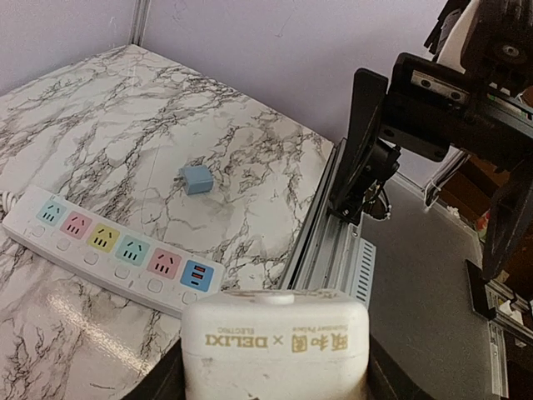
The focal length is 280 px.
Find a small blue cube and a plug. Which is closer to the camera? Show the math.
Small blue cube: at (197, 178), depth ≈ 42.1 cm
Plug: at (275, 342), depth ≈ 6.9 cm
Comparison: 6.9 < 42.1
Closer to the camera: plug
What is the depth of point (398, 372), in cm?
6.2
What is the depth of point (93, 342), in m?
0.242
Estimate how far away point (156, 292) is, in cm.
28.5
